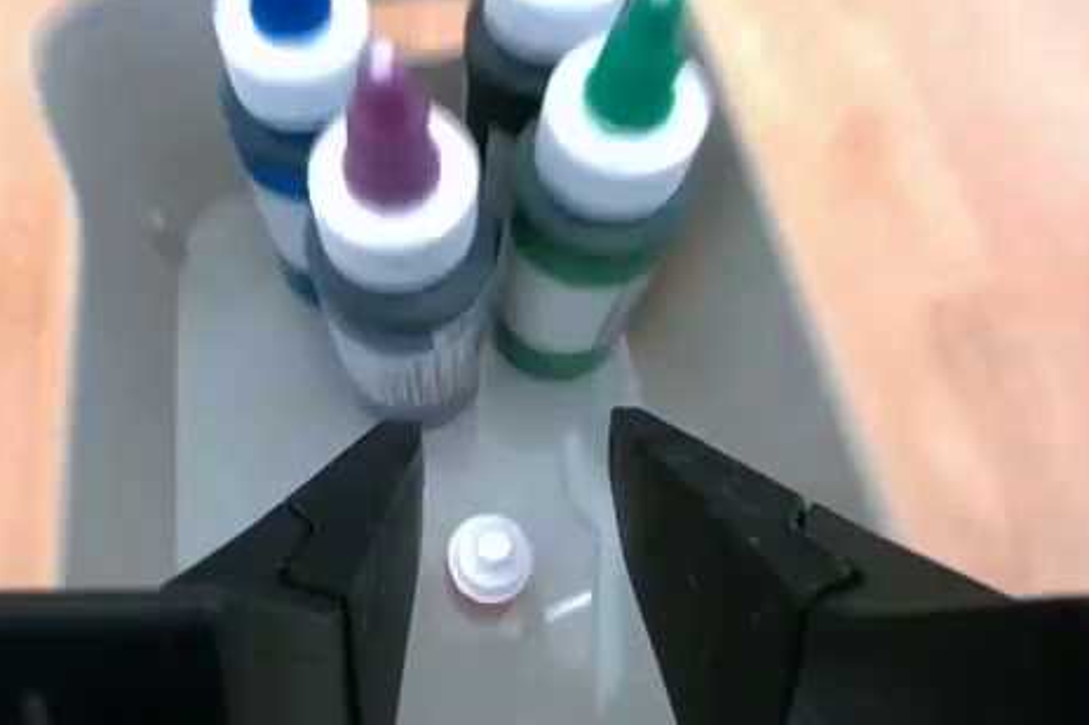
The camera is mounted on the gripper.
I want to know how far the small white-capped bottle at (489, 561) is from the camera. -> It's roughly 17.7 cm from the lens.
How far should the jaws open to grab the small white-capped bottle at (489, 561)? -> Around 2.0 cm, I'd say.
